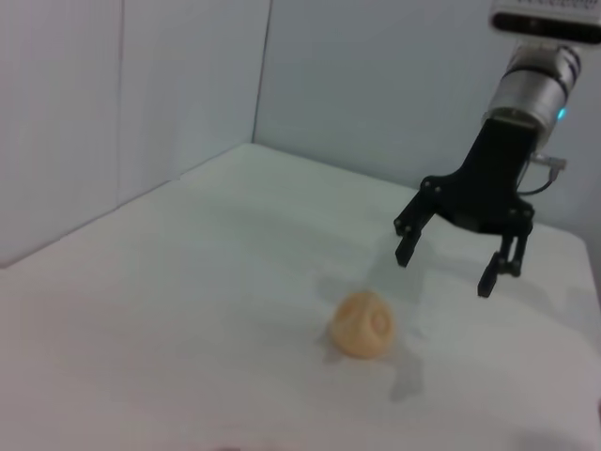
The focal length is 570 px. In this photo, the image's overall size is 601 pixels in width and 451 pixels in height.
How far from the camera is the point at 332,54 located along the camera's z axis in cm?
91.8

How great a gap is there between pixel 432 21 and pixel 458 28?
4.0 centimetres

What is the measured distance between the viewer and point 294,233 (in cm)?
73.6

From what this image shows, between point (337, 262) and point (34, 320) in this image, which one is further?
point (337, 262)

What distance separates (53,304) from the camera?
1.726 feet

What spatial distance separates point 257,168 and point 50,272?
418 mm

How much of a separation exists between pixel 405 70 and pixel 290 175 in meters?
0.239

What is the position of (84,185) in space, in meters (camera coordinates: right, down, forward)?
(-0.230, -0.046, 0.631)

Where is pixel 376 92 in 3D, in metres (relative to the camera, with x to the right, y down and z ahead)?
(0.131, -0.217, 0.917)

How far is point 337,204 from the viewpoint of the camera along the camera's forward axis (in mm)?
846

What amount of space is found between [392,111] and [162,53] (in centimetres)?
39.5

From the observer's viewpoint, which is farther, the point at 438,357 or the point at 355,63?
the point at 355,63

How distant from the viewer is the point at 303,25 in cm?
92.1

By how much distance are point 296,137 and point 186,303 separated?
0.508m

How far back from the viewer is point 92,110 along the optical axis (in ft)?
1.961

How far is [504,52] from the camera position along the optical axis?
0.841 meters

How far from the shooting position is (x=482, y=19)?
833mm

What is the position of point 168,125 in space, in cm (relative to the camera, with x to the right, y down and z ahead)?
(-16.4, -13.4, 74.8)

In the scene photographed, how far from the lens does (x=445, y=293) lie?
66.8 cm

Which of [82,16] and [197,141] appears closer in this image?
[82,16]

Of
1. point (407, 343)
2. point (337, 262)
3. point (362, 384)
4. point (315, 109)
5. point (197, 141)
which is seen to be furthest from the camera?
point (315, 109)

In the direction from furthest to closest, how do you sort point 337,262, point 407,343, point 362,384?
point 337,262 > point 407,343 > point 362,384

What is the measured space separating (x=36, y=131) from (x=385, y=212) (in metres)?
0.497
